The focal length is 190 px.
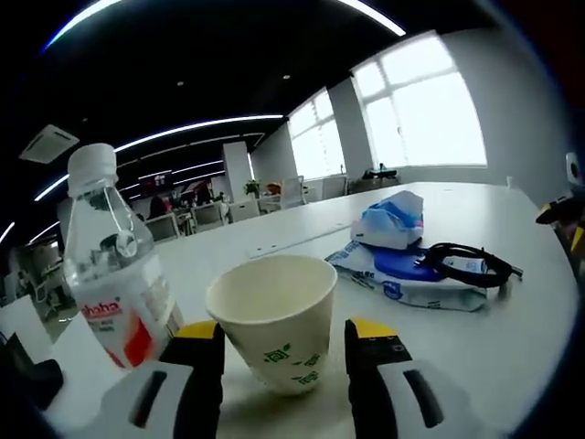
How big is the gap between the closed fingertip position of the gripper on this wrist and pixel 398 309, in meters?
0.126

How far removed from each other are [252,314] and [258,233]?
497 mm

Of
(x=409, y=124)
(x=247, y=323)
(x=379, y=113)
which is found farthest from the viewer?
(x=379, y=113)

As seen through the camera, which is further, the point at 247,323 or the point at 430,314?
the point at 430,314

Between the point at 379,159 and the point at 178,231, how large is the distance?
9.497ft

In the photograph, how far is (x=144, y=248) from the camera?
0.078 metres

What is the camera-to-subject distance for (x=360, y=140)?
2.531 meters

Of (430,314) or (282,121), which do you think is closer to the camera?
(430,314)

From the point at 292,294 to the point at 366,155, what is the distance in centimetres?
290.5

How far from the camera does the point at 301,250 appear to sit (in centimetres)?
39.3

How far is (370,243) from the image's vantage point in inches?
10.68

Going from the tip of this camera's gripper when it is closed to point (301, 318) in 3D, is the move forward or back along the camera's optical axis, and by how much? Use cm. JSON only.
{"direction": "back", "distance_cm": 4.9}

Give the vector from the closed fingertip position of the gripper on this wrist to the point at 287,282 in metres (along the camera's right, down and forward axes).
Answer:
(0.001, -0.016, 0.005)

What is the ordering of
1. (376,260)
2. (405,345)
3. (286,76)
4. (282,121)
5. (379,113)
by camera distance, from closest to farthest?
(405,345)
(376,260)
(379,113)
(286,76)
(282,121)

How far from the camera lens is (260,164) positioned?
18.075 ft

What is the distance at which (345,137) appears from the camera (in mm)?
2773

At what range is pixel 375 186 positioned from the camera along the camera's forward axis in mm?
2142

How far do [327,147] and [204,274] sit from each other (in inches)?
138.48

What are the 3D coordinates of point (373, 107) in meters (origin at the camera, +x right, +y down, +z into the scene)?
(1.221, -1.812, 2.184)

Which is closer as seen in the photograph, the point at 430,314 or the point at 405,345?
the point at 405,345

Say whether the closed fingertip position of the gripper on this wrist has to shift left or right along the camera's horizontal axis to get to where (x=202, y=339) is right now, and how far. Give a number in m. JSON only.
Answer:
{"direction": "left", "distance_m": 0.041}

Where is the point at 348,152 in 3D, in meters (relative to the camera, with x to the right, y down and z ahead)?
(0.952, -1.282, 2.815)

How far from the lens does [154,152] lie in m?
3.513

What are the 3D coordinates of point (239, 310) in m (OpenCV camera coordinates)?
(-0.034, 0.052, 0.118)

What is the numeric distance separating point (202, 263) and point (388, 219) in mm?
395

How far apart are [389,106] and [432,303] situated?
2802mm

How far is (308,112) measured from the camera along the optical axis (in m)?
3.504
